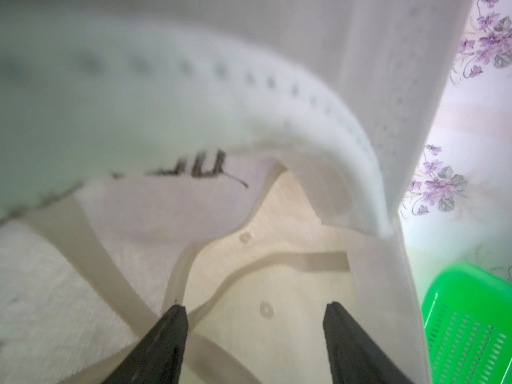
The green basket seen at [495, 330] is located 15 in from the end effector's fingertips.
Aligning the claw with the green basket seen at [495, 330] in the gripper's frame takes 12 in to the right and 8 in down.
